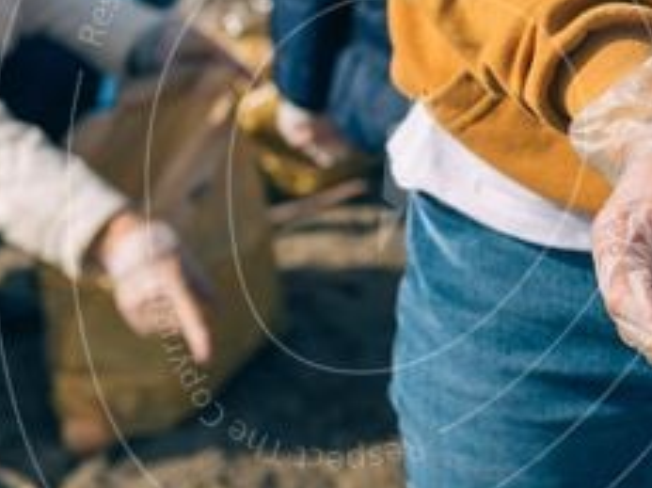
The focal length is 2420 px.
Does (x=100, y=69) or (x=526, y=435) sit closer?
(x=526, y=435)

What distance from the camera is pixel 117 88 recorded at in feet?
12.8

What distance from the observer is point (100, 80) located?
4001mm

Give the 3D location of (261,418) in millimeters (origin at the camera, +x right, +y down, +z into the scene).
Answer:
(-104, 281, 3890)

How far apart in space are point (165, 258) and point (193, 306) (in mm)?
81

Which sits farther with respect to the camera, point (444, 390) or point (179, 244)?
point (179, 244)

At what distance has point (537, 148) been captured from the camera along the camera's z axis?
2.15 meters

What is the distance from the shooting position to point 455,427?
2.29 meters

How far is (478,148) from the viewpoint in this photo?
2165 mm

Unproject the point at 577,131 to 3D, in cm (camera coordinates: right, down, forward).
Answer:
(22, -10, 208)

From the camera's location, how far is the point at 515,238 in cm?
217

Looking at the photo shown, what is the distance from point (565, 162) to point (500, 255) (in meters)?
0.11

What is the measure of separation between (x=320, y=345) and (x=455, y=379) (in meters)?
1.78

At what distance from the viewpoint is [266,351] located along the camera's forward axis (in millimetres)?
4005

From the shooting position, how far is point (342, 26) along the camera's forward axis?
11.7ft

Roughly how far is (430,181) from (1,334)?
198cm

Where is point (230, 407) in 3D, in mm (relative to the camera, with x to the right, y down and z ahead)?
(-154, 264, 3900)

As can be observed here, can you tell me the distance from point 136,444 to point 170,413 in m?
0.07

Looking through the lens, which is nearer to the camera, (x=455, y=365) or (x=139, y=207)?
(x=455, y=365)

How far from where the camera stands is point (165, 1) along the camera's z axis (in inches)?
171

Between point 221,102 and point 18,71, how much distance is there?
361 millimetres
